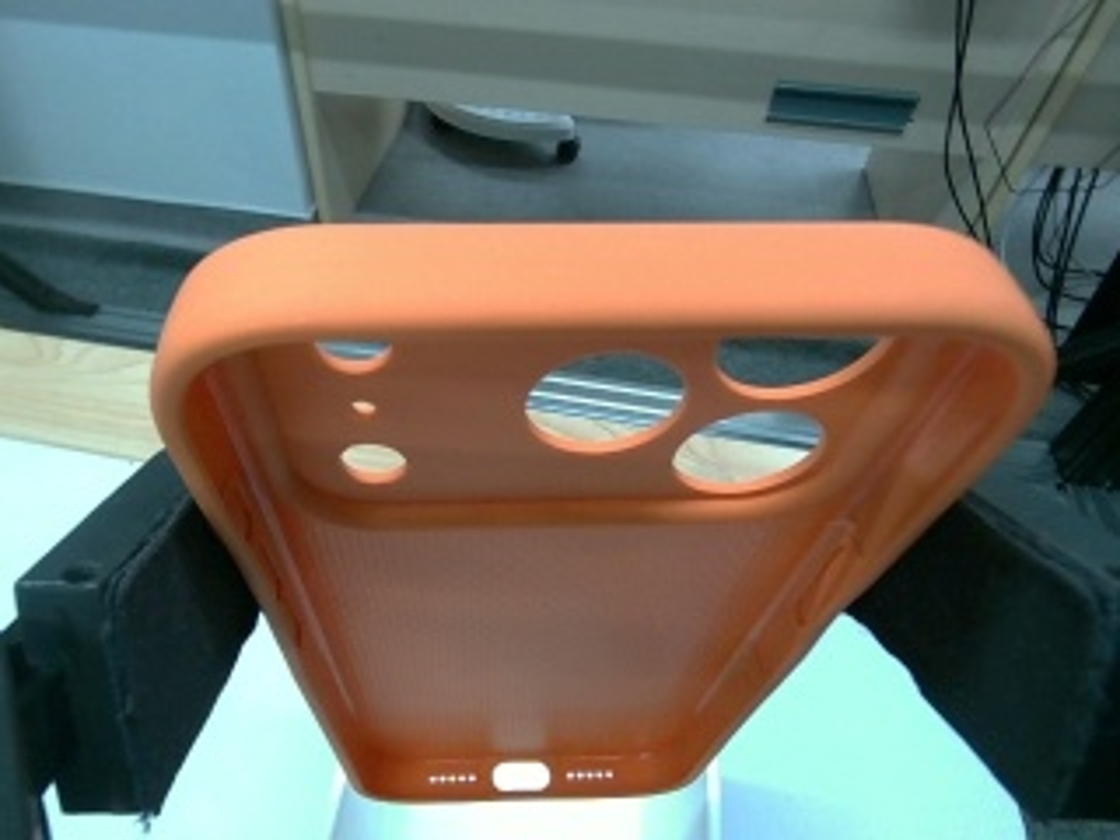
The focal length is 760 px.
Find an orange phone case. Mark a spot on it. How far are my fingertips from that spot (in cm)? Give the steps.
Where the fingertips would meet: pixel (545, 463), depth ≈ 11.2 cm
Orange phone case: pixel (586, 579), depth ≈ 9.4 cm
Forward = object depth - fingertip depth = 9.4 - 11.2 = -1.8 cm
Right of the fingertips ≈ 0.4 cm
Down from the fingertips ≈ 1.3 cm
Total distance = √(forward² + right² + down²) = √((-1.8)² + 0.4² + 1.3²) = 2.3 cm
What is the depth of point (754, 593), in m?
0.096
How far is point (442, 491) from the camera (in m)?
0.083
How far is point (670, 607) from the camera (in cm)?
9.9
